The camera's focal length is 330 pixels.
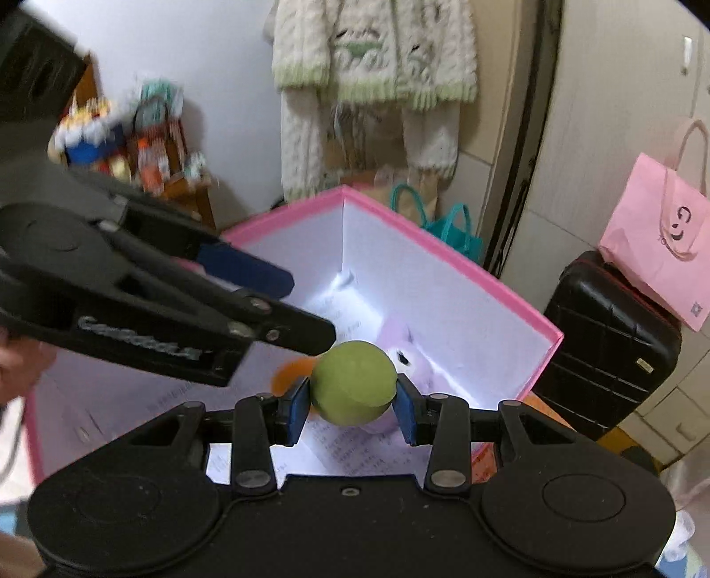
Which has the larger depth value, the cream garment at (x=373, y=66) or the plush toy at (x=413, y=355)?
The cream garment
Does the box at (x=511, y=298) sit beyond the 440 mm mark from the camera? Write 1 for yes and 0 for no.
0
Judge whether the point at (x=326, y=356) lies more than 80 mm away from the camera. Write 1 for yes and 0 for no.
1
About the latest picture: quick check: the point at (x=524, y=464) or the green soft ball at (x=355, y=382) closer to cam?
The point at (x=524, y=464)
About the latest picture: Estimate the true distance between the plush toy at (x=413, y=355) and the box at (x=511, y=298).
84 mm
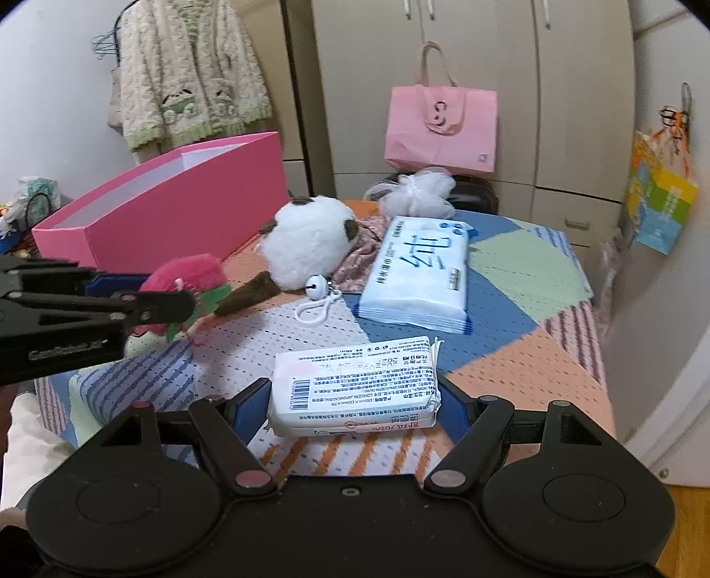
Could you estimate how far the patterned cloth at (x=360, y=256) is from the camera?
269 mm
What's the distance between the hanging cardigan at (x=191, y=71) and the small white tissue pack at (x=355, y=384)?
1153 mm
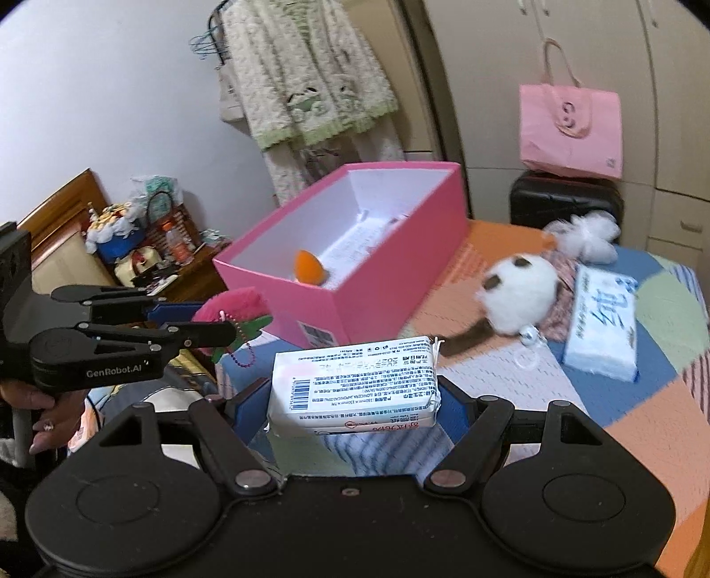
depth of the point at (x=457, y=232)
429 mm
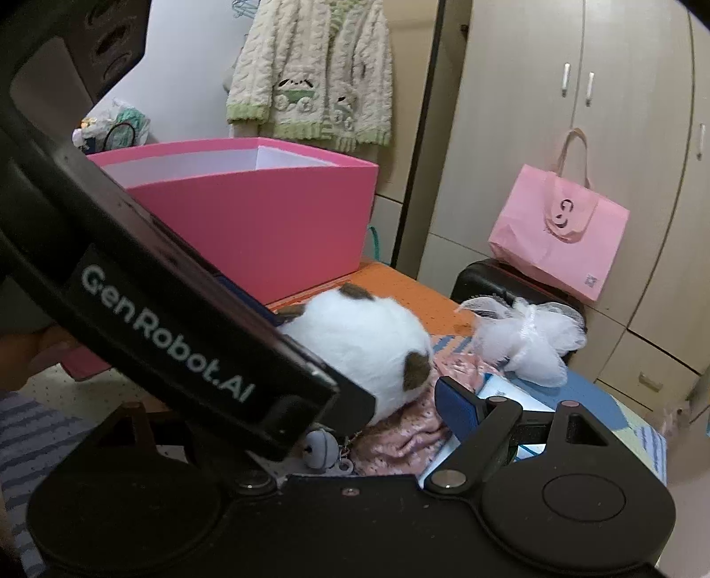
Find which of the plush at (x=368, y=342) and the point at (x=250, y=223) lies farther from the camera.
The point at (x=250, y=223)
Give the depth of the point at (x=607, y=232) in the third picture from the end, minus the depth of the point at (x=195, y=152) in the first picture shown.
-244 mm
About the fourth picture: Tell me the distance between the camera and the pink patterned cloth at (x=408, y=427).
148 mm
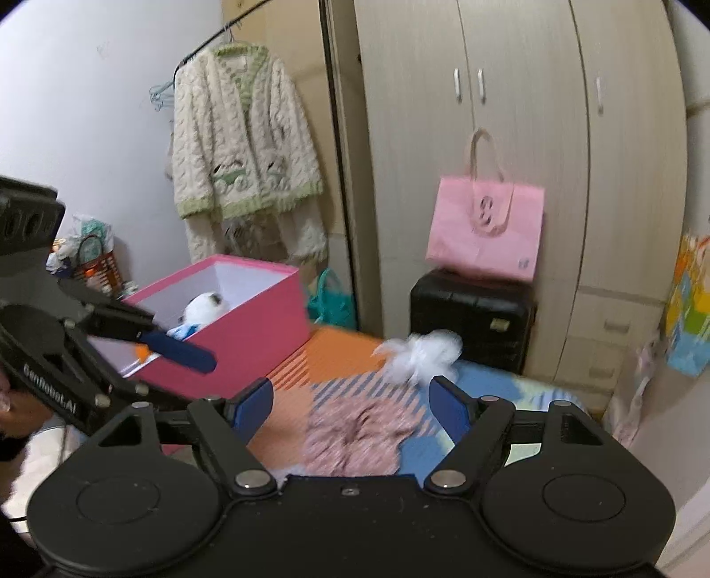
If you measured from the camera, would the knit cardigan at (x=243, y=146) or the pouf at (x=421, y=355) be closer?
The pouf
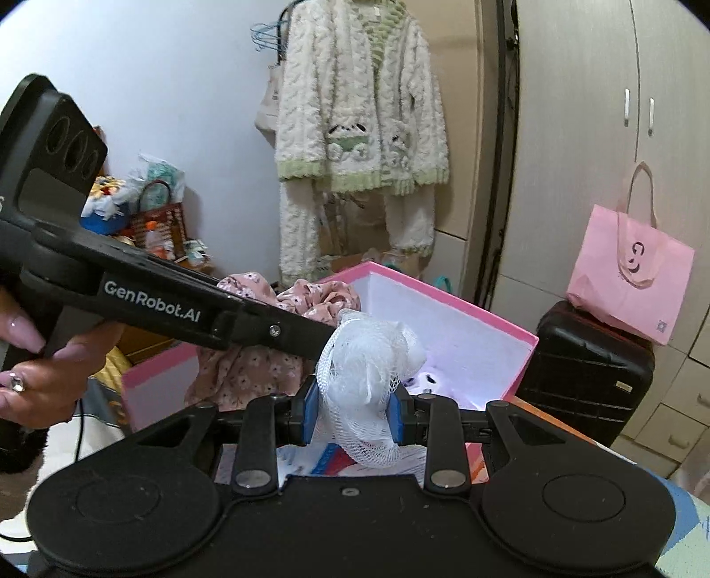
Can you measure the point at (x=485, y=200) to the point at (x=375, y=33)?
688 mm
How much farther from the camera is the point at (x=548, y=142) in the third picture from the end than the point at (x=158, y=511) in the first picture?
646 mm
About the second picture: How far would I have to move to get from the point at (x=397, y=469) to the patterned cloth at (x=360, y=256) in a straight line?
172 mm
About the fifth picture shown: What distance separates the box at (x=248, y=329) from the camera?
371 mm
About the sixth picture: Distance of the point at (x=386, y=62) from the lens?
763 mm
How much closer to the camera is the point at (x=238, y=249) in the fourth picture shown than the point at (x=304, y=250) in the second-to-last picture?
1158 mm
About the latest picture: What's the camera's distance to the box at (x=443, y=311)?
320 mm
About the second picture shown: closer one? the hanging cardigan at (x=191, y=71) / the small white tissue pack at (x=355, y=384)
The small white tissue pack
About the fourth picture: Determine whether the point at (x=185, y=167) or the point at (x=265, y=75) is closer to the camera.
The point at (x=185, y=167)
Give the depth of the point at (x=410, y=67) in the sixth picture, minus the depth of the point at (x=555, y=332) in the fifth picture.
-156 mm
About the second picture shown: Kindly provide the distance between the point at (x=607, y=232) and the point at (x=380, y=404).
1198 mm
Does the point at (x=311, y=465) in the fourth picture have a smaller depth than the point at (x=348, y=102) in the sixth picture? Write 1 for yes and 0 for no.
1
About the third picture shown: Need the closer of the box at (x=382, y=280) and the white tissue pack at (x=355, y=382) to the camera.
The white tissue pack
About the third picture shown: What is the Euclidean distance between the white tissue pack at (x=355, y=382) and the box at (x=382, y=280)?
185 mm
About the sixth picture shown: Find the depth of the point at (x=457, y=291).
1231 mm
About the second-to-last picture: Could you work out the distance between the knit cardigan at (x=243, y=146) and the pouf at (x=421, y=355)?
964 mm
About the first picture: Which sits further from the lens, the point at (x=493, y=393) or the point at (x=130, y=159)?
The point at (x=130, y=159)
